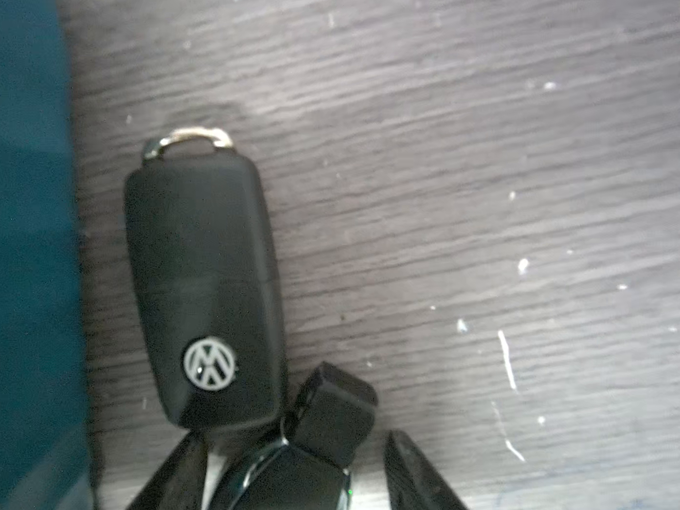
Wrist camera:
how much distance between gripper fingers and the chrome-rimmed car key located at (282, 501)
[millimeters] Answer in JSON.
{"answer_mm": 17}
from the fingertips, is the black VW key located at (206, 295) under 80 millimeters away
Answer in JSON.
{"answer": true}
